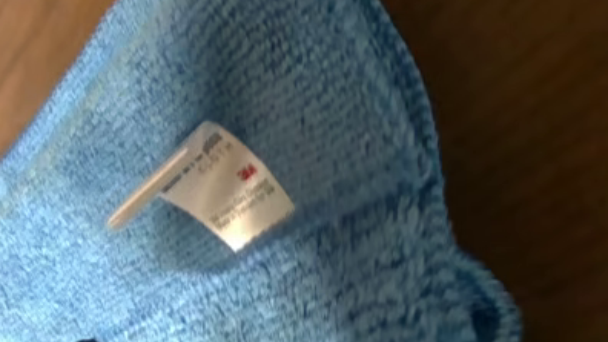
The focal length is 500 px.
Please tell me the depth of point (280, 328) as seen from the camera. Report lengths in millimeters. -> 105 mm
At what distance from the camera does point (185, 220) appear, in millimeters? -> 113 mm
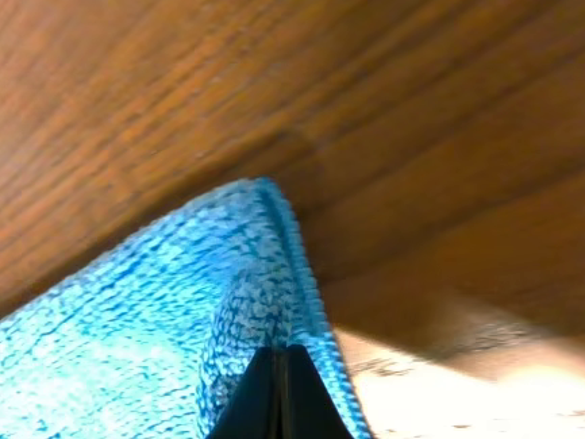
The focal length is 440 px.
Please tell me the depth of point (337, 214) as seen from the camera. Report lengths in millimeters. -> 98 mm
At what distance from the camera does point (465, 38) appear, in millimeters? -> 81 mm
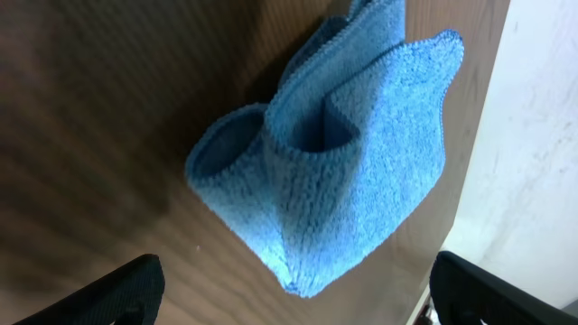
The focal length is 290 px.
Please tell me the depth of point (516, 263) as seen from the camera. Report lengths in millimeters. -> 921 mm
At what distance from the camera does point (424, 109) appear, in millimeters? -> 167 mm
